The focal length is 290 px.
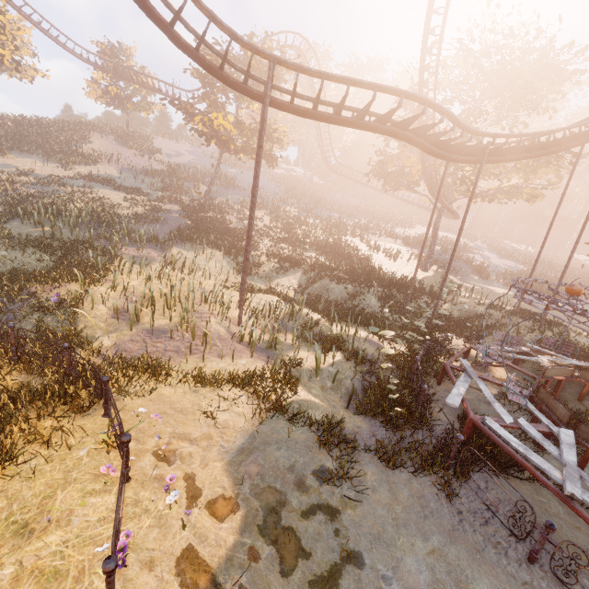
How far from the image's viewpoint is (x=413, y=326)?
57.1ft

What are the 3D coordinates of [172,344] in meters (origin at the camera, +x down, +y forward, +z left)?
(1.75, 10.26, 4.25)

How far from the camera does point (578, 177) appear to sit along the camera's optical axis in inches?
2148

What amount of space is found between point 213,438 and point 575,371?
1415cm

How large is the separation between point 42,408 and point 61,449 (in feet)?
3.71

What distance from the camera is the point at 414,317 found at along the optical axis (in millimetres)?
18188

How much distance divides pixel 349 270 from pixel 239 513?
19341mm

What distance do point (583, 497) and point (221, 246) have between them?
20.9 meters

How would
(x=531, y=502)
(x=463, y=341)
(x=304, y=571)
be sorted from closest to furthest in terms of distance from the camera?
1. (x=304, y=571)
2. (x=531, y=502)
3. (x=463, y=341)

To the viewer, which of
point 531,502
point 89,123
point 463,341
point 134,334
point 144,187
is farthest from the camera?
point 89,123

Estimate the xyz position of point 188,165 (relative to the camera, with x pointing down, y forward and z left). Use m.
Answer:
(-20.29, 46.22, 16.68)

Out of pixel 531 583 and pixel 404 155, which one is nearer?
pixel 531 583

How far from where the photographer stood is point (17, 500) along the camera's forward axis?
4.84 m

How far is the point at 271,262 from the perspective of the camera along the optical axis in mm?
21562

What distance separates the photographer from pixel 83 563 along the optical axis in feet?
13.7

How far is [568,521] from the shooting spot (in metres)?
6.63

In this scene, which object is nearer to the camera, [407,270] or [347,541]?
[347,541]

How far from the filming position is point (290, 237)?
92.4 ft

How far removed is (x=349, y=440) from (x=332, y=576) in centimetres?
300

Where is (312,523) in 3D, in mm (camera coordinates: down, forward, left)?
(4107, 5289, -322)

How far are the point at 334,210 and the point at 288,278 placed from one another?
104 ft

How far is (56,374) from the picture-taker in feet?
25.6

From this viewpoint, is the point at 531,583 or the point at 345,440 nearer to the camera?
the point at 531,583
